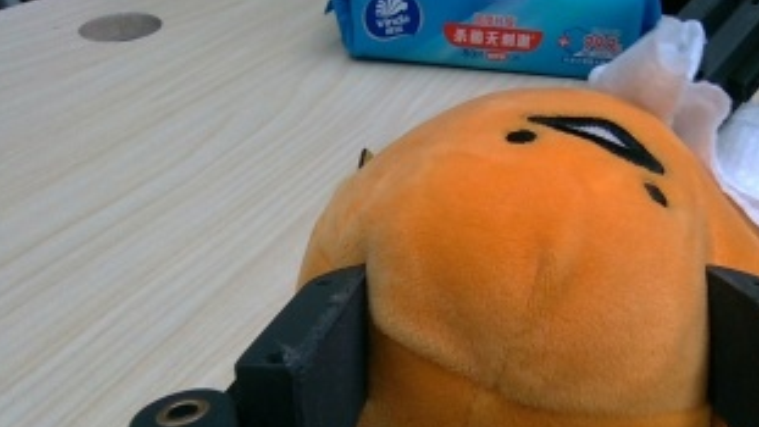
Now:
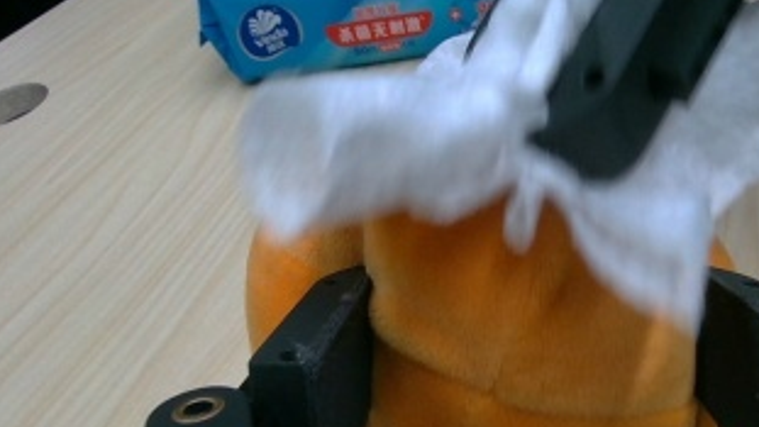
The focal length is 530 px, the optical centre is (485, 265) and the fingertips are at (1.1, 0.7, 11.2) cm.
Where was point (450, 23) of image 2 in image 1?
[556, 48]
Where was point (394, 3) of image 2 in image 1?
[512, 17]
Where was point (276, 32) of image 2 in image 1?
[399, 18]
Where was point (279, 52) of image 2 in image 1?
[395, 36]
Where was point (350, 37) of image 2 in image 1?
[463, 38]
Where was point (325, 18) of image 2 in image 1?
[447, 15]
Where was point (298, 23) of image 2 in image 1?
[422, 14]
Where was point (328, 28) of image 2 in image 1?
[446, 25]
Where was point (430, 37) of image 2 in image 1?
[535, 56]
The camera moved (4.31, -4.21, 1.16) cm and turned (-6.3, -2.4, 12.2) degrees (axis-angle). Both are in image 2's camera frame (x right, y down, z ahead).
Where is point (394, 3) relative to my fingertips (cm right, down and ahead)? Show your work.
Same point in image 1: (512, 17)
Lens distortion: small
Without the rotation = (512, 17) rotated by (6.3, 2.4, -12.2) degrees = (474, -61)
Disparity in x = 474 − 394 = 80 px
Pixels from centre = 474 − 485 = -11 px
Depth = (focal length × move right − pixels from centre × move ahead) ÷ disparity = (530 × 4.31 − (-11) × 1.16) ÷ 80 = (2284.3 − (-12.76)) ÷ 80 = 2297.06 ÷ 80 = 28.7 cm
Right of the camera = (x − centre x) × depth ÷ focal length = (394 − 485) × 28.7 ÷ 530 = -4.9 cm
Down from the camera = (y − centre y) × depth ÷ focal length = (3 − 265) × 28.7 ÷ 530 = -14.2 cm
Offset = (right, down, depth) − fingertips = (-4.9, -14.2, 28.7) − (1.1, 0.7, 11.2) = (-6.0, -14.9, 17.5) cm
Would the fingertips close on that exact spot? no
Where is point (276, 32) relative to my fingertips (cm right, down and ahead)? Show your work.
Same point in image 1: (399, 18)
Lens distortion: small
Without the rotation = (399, 18) rotated by (6.3, 2.4, -12.2) degrees = (358, -31)
Disparity in x = 358 − 276 = 82 px
Pixels from centre = 358 − 485 = -127 px
Depth = (focal length × move right − pixels from centre × move ahead) ÷ disparity = (530 × 4.31 − (-127) × 1.16) ÷ 82 = (2284.3 − (-147.32)) ÷ 82 = 2431.62 ÷ 82 = 29.7 cm
Right of the camera ≈ -11.8 cm
Down from the camera ≈ -13.1 cm
Offset = (right, down, depth) − fingertips = (-11.8, -13.1, 29.7) − (1.1, 0.7, 11.2) = (-12.9, -13.8, 18.5) cm
Would the fingertips close on that exact spot? no
